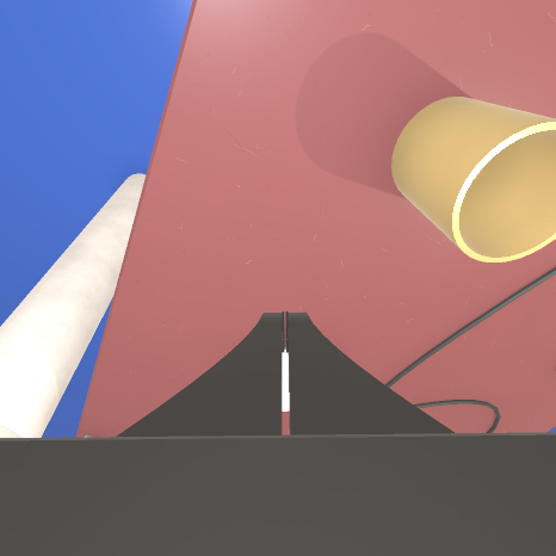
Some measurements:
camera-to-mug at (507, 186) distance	19.9 cm.
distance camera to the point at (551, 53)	19.1 cm.
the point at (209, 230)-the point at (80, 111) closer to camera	The point at (209, 230).
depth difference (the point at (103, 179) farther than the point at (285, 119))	61.4 cm.
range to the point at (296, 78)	18.9 cm.
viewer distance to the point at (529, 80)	19.8 cm.
